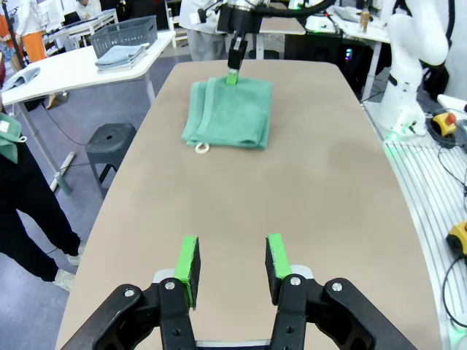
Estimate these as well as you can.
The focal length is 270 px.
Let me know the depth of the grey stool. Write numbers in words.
One hundred thirty-four centimetres.

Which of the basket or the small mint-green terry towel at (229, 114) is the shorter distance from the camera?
The small mint-green terry towel.

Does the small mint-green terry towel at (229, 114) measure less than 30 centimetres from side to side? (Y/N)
Y.

